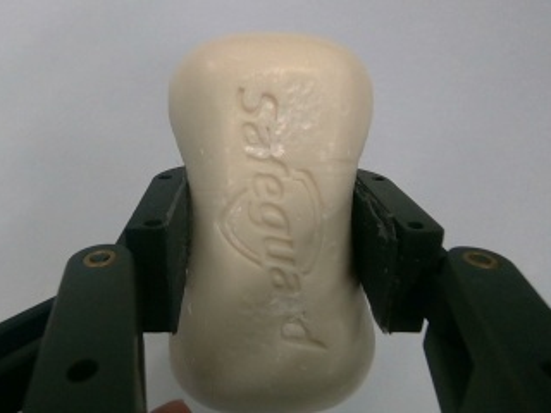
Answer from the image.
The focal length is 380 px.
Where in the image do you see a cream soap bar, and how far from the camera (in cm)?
271,214, 7.8 cm
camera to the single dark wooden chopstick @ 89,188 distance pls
Single dark wooden chopstick not found
